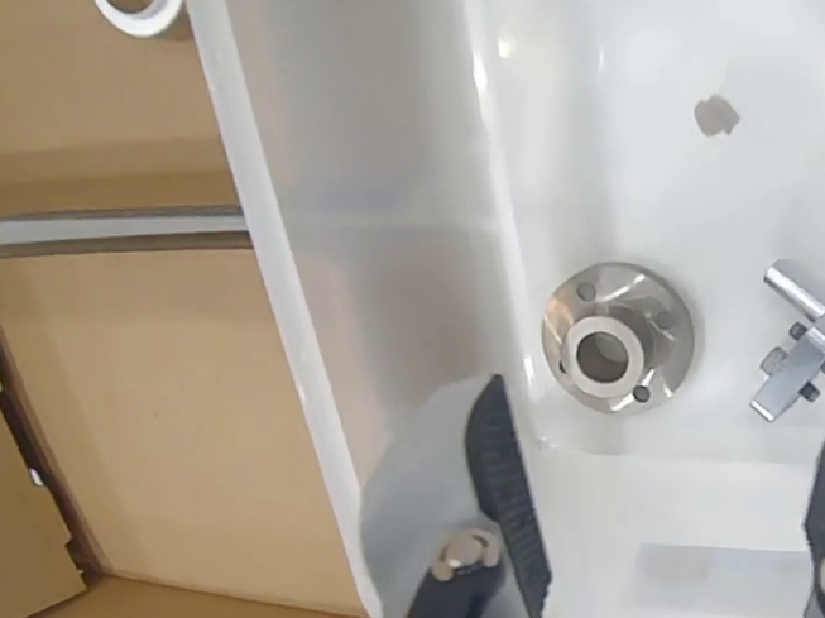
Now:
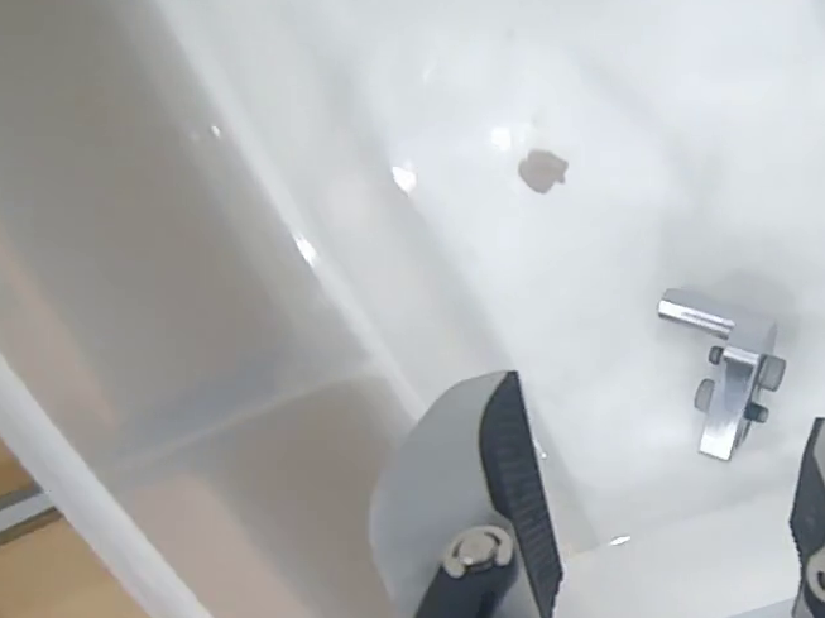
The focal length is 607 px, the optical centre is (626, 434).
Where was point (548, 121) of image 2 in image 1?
[735, 74]
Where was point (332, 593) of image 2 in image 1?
[404, 402]
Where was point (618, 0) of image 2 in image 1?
out of view
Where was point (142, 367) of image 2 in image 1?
[337, 143]
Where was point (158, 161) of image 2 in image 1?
out of view
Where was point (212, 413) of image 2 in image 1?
[371, 208]
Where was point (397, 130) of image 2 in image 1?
[605, 22]
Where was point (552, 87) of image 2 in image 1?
[757, 42]
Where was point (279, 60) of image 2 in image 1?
out of view
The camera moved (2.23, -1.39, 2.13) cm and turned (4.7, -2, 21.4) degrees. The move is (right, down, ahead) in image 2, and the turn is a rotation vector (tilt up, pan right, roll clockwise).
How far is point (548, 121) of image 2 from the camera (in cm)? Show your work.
Match in image 1: (735, 74)
Lens distortion: small
Without the rotation = (735, 74) rotated by (-4.7, 2, -21.4) degrees = (627, 119)
Shift in x = 627 - 548 = 79 px
Pixels from centre = 627 - 626 = 1 px
Depth = (focal length · move right - pixels from centre · move ahead) / shift = (607 · 2.23 - 1 · 2.13) / 79 = (1353.61 - 2.13) / 79 = 1351.48 / 79 = 17.1 cm
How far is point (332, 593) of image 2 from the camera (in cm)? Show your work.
Match in image 1: (404, 402)
Lens distortion: small
Without the rotation = (404, 402) rotated by (-4.7, 2, -21.4) degrees = (439, 529)
Shift in x = 439 - 332 = 107 px
Pixels from centre = 439 - 626 = -187 px
Depth = (focal length · move right - pixels from centre · move ahead) / shift = (607 · 2.23 - (-187) · 2.13) / 107 = (1353.61 - (-398.31)) / 107 = 1751.92 / 107 = 16.4 cm
